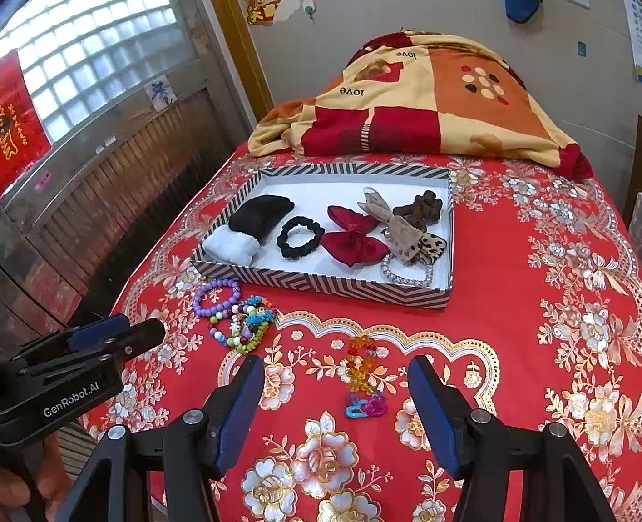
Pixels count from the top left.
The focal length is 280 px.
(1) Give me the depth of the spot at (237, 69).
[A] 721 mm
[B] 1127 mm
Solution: [A] 721 mm
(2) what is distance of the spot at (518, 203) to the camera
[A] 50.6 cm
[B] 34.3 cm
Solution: [B] 34.3 cm
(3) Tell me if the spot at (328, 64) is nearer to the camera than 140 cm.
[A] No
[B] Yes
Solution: [B] Yes
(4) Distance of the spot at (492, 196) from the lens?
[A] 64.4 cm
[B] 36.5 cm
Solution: [B] 36.5 cm
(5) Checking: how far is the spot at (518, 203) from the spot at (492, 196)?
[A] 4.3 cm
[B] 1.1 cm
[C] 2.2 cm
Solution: [A] 4.3 cm
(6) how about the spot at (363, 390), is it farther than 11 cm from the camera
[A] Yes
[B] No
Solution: [A] Yes
